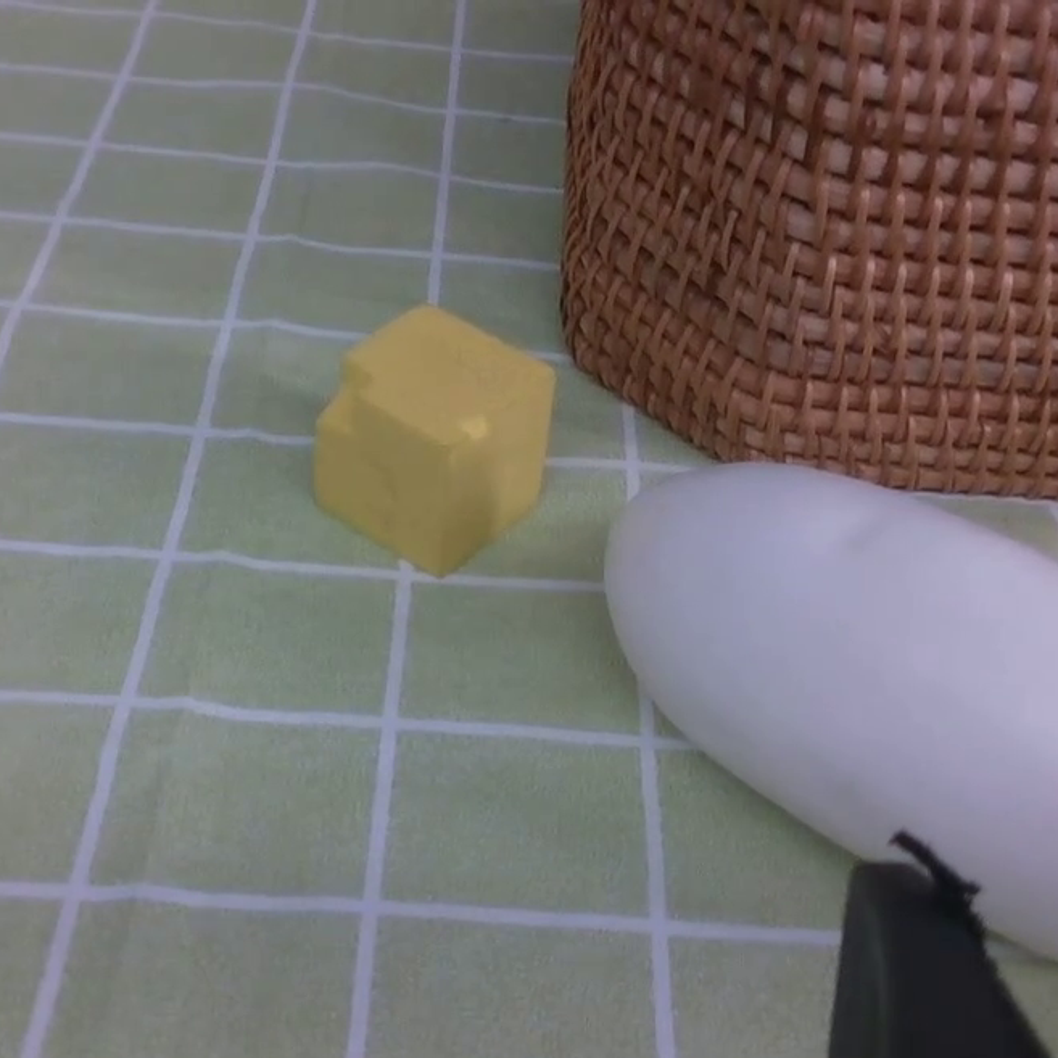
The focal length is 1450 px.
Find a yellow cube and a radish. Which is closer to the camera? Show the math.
Yellow cube: pixel (432, 429), depth ≈ 26.5 cm
Radish: pixel (912, 673), depth ≈ 21.5 cm
Comparison: 21.5 < 26.5
Closer: radish
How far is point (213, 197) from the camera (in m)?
0.380
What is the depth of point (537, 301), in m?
0.360
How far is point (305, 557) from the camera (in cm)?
28.8
